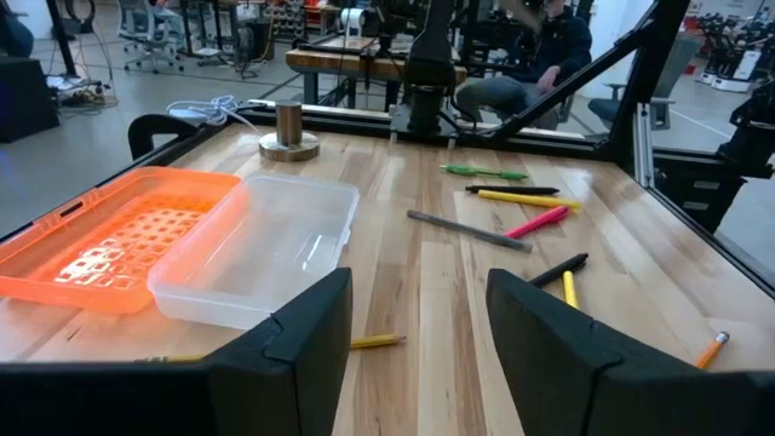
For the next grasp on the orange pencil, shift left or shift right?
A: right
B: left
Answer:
A
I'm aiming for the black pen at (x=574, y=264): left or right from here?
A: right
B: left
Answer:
A
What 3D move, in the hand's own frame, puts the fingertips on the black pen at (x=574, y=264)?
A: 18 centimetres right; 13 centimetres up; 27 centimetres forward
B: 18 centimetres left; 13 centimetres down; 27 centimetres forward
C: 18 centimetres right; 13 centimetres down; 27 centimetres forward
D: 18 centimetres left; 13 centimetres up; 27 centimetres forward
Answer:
C
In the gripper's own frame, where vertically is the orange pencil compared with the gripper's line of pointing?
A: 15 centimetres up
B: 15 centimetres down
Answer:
B
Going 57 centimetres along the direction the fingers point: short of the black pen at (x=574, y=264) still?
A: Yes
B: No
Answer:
B
